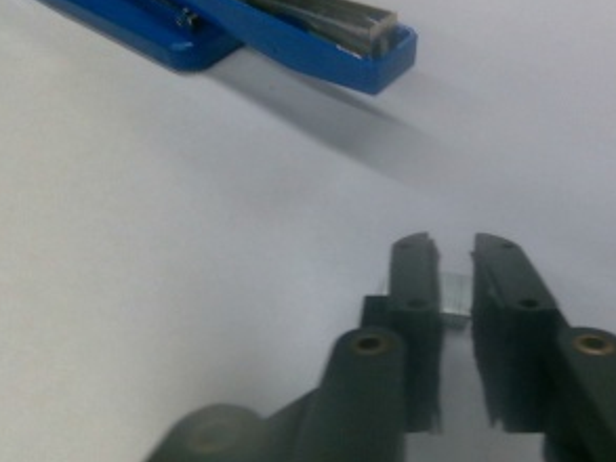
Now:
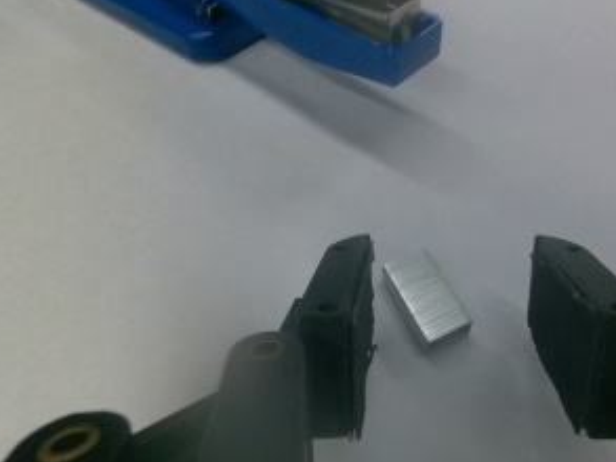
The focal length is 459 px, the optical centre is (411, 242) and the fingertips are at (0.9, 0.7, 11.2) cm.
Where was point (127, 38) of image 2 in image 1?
[106, 48]
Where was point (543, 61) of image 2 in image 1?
[510, 66]
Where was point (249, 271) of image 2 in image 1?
[249, 275]
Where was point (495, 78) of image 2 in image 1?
[466, 83]
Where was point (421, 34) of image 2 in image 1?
[399, 47]
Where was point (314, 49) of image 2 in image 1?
[297, 60]
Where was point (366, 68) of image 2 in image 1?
[348, 78]
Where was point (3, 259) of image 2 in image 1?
[5, 269]
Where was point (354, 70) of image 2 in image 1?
[335, 80]
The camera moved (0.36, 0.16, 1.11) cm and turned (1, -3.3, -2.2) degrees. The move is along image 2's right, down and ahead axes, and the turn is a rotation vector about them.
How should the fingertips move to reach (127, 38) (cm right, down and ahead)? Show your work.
Same point in image 1: (106, 48)
Lens distortion: small
Without the rotation = (106, 48) rotated by (-1, 3.3, 2.2) degrees = (152, 53)
Disparity in x = 152 − 127 = 25 px
Pixels from centre = 152 − 411 = -259 px
Depth = (focal length × move right − pixels from centre × move ahead) / disparity = (459 × 0.36 − (-259) × 1.11) / 25 = (165.24 − (-287.49)) / 25 = 452.73 / 25 = 18.1 cm
Right of the camera ≈ -11.3 cm
Down from the camera ≈ -8.2 cm
From the fingertips = (right, down, depth) − fingertips = (-11.3, -8.2, 18.1) − (0.9, 0.7, 11.2) = (-12.2, -8.9, 6.9) cm
Would the fingertips close on that exact spot? no
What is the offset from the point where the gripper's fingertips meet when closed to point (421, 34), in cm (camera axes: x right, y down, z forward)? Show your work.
Same point in image 1: (399, 47)
Lens distortion: small
Without the rotation = (399, 47) rotated by (-1, 3.3, 2.2) degrees = (433, 56)
Disparity in y = 56 − 34 = 22 px
Pixels from centre = 56 − 242 = -186 px
Depth = (focal length × move down − pixels from centre × move ahead) / disparity = (459 × 0.16 − (-186) × 1.11) / 22 = (73.44 − (-206.46)) / 22 = 279.9 / 22 = 12.7 cm
Right of the camera = (x − centre x) × depth / focal length = (421 − 411) × 12.7 / 459 = 0.3 cm
Down from the camera = (y − centre y) × depth / focal length = (34 − 242) × 12.7 / 459 = -5.8 cm
From the fingertips = (right, down, depth) − fingertips = (0.3, -5.8, 12.7) − (0.9, 0.7, 11.2) = (-0.6, -6.5, 1.5) cm
Would the fingertips close on that exact spot? no
